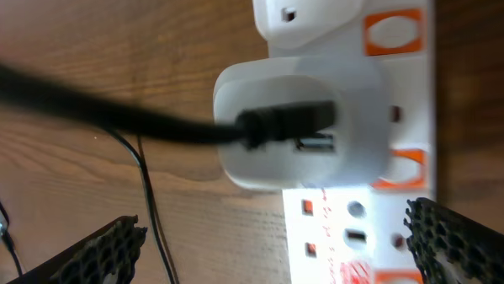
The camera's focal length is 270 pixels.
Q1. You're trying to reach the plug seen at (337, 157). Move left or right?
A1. Right.

